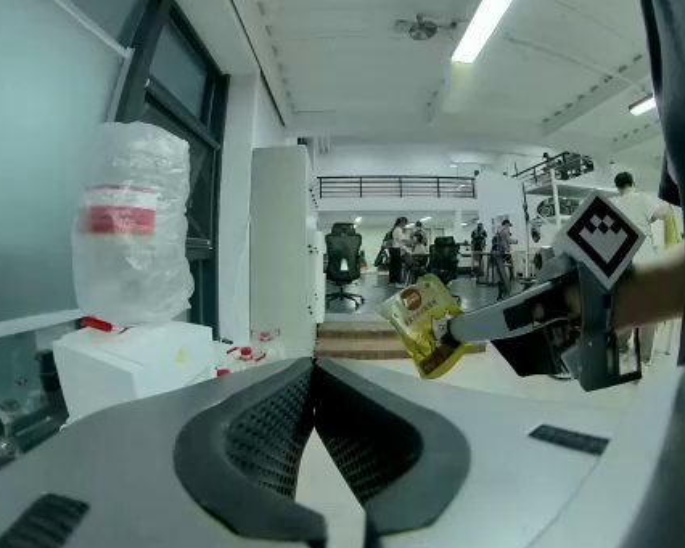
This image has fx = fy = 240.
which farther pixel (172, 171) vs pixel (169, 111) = pixel (169, 111)
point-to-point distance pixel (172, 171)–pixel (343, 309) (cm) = 337.5
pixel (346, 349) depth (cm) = 264.7
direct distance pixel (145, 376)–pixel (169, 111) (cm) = 142.6
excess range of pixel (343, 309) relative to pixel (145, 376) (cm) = 334.6
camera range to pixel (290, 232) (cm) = 172.4
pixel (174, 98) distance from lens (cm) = 97.0
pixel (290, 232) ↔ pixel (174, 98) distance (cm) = 117.0
